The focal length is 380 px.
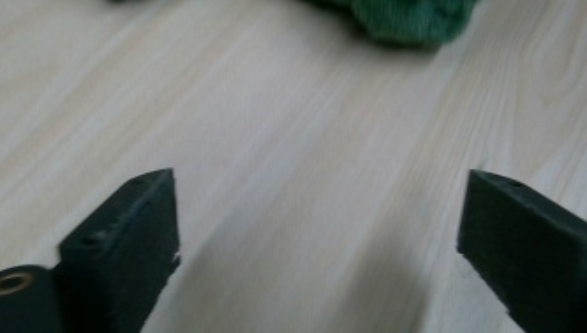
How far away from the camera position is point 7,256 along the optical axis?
0.109 m

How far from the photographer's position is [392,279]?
11.4 cm

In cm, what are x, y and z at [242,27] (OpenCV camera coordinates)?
(-2.1, -5.8, 15.9)

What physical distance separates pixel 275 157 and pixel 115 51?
7.9cm

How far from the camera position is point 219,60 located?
149 mm

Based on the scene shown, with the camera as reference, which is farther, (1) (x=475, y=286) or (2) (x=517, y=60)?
(2) (x=517, y=60)

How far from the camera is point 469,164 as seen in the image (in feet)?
0.440

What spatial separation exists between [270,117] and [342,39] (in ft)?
0.163

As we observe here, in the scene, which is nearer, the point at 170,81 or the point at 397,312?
the point at 397,312

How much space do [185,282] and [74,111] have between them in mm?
75

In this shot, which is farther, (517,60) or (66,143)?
(517,60)

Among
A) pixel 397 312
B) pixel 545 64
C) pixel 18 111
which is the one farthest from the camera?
pixel 545 64

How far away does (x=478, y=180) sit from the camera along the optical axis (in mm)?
88

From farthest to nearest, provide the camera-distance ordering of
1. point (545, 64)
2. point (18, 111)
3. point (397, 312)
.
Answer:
point (545, 64), point (18, 111), point (397, 312)

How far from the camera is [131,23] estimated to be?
0.156m

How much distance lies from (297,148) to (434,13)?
0.071 meters

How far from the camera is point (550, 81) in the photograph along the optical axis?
6.11 inches

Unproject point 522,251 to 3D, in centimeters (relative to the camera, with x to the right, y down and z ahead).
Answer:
(4.5, 1.7, 7.6)

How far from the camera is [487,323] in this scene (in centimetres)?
10.9

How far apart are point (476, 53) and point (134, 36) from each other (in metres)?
0.141

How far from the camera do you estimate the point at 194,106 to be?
13.8 cm

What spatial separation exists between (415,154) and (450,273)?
4.2cm

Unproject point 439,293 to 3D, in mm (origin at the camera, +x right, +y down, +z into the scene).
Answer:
(43, 37, 113)
